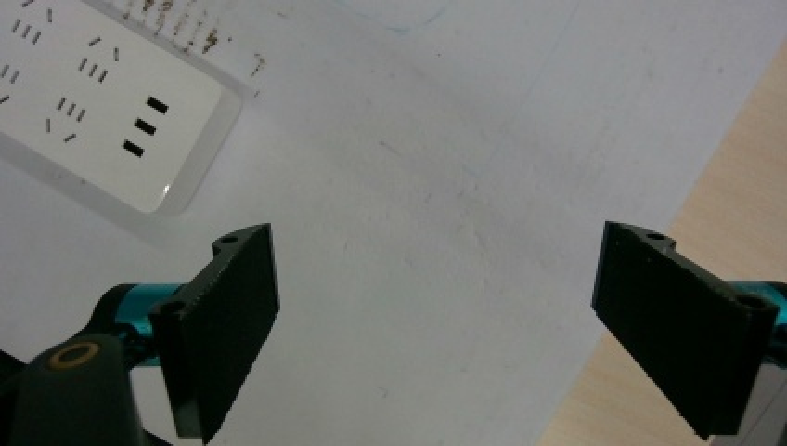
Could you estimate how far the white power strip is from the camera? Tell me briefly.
It's roughly 225 millimetres from the lens.
